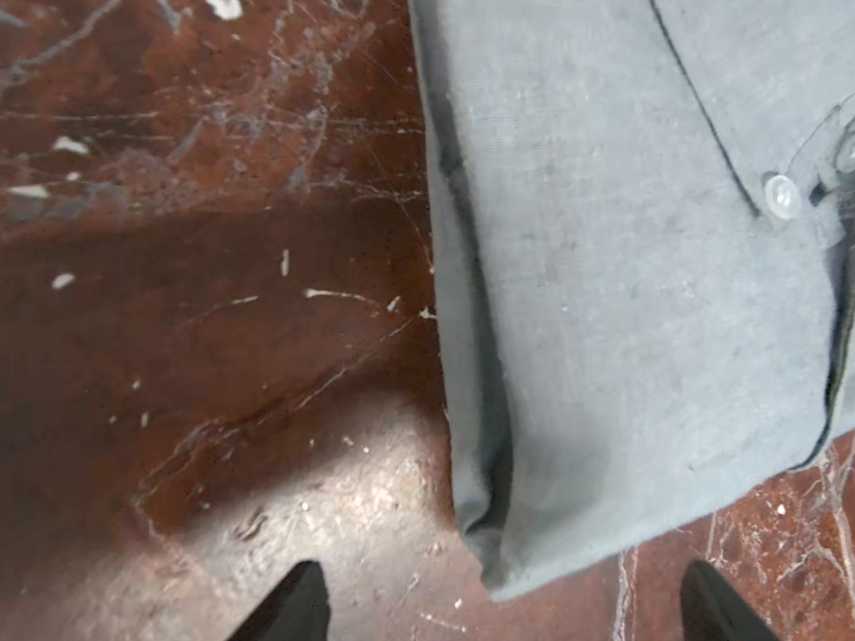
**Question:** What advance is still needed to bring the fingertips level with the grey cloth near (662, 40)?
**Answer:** 0.072 meters.

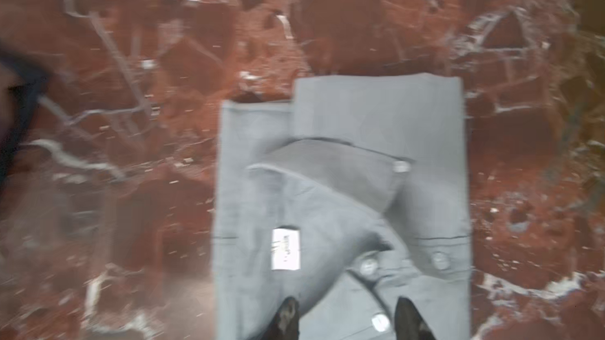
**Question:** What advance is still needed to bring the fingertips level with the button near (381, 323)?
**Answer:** 0.070 meters.

